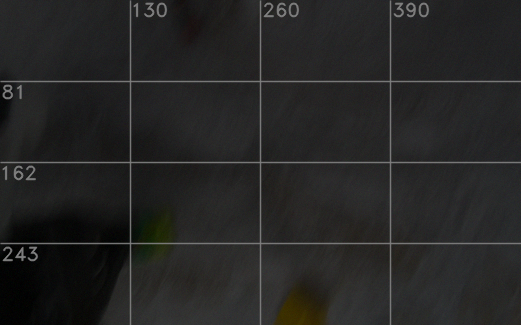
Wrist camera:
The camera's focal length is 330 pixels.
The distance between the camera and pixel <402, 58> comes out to 267 mm.
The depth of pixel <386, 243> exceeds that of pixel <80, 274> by 47 mm.
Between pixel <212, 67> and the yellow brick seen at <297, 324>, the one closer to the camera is the yellow brick seen at <297, 324>.
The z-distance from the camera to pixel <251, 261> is 277 mm.
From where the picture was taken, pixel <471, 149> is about 244 mm away.
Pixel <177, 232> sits 300 mm from the camera.
